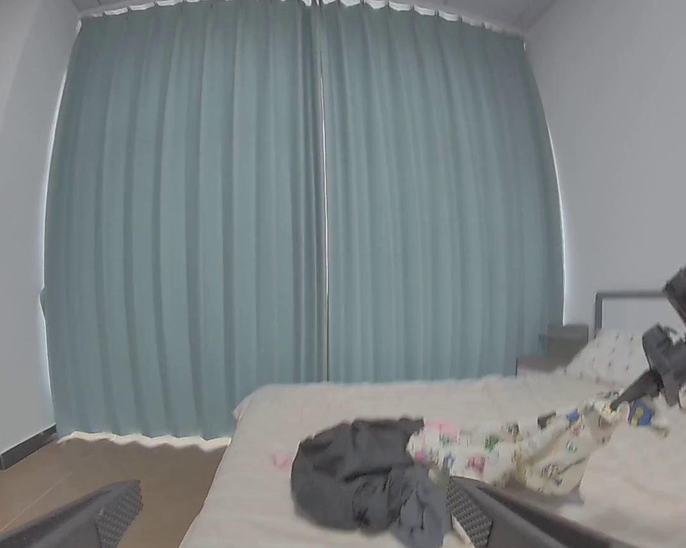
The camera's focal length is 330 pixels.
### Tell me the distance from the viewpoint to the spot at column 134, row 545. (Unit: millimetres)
701 millimetres.

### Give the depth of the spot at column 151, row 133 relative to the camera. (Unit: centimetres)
166.1 centimetres from the camera.

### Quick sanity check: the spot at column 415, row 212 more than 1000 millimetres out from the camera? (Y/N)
Y

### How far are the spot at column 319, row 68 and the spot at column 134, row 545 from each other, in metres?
approx 2.514 metres

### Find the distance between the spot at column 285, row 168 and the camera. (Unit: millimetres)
I'd say 1794 millimetres.

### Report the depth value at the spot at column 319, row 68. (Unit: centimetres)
Around 187.1 centimetres.

